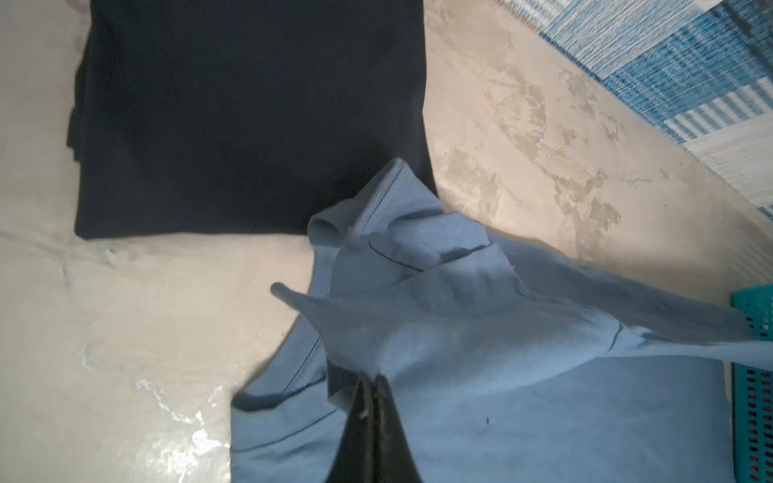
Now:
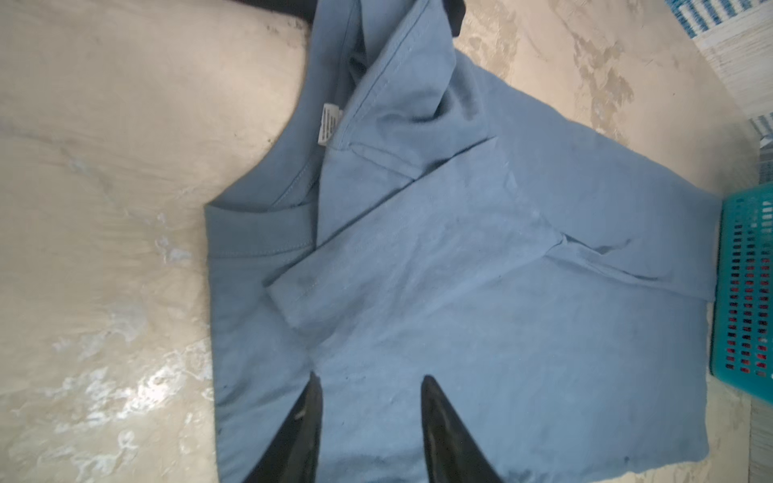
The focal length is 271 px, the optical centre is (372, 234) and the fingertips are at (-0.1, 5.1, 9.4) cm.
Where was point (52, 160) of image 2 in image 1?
[125, 382]
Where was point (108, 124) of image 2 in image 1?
[165, 346]
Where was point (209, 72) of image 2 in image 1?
[239, 288]
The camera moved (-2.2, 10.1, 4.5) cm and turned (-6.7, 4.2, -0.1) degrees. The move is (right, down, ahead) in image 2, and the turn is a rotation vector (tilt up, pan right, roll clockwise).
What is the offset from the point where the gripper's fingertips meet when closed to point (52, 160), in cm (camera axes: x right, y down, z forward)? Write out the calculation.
Same point in image 1: (125, 382)
Lens distortion: small, but non-square pixels can throw off triangulation
Depth ≈ 12.6 cm
Right of the camera ≈ -14.9 cm
Down from the camera ≈ -3.2 cm
Offset = (right, down, depth) − fingertips = (-14.9, -3.2, 12.6) − (-0.1, 5.1, 9.4) = (-14.8, -8.3, 3.2) cm
Would closing now pinch that exact spot? no
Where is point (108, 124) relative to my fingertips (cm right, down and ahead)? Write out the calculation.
Same point in image 1: (165, 346)
Lens distortion: small, but non-square pixels can throw off triangulation
Depth ≈ 13.5 cm
Right of the camera ≈ -13.2 cm
Down from the camera ≈ -5.1 cm
Offset = (right, down, depth) − fingertips = (-13.2, -5.1, 13.5) − (-0.1, 5.1, 9.4) = (-13.1, -10.2, 4.1) cm
Would closing now pinch that exact spot? no
